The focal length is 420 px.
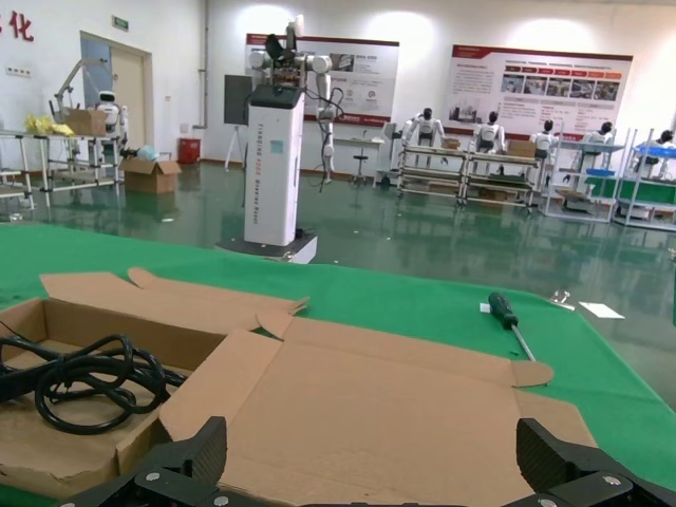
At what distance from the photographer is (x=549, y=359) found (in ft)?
1.831

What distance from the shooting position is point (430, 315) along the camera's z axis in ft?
2.183

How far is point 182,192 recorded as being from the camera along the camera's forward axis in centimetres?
521.0

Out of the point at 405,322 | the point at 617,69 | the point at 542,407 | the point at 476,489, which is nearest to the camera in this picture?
the point at 476,489

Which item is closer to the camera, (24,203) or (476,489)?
(476,489)

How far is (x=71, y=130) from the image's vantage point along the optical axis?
449.6cm

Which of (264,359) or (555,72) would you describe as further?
(555,72)

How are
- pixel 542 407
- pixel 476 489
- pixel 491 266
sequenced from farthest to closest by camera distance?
1. pixel 491 266
2. pixel 542 407
3. pixel 476 489

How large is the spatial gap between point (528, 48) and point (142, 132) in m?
5.735

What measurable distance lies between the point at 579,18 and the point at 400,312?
6.826 metres

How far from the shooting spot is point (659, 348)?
2425mm

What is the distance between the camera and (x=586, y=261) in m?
3.887

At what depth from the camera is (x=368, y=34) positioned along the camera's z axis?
20.095 ft

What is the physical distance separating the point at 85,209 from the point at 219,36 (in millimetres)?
3940

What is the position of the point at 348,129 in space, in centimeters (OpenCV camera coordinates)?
(12.2, -199.3, 651.2)

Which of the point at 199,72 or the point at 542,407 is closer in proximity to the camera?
the point at 542,407

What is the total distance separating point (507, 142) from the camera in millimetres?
6007

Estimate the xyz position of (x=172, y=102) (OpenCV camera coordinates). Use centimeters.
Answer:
(-262.3, -239.8, 643.8)

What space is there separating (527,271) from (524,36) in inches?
162.63

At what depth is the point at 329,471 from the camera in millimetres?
299

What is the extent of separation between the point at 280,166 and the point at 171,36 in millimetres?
5137

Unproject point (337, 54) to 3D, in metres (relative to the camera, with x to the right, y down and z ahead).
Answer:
(-0.042, -3.053, 6.235)

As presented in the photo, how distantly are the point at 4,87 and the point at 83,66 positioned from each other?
98.0cm
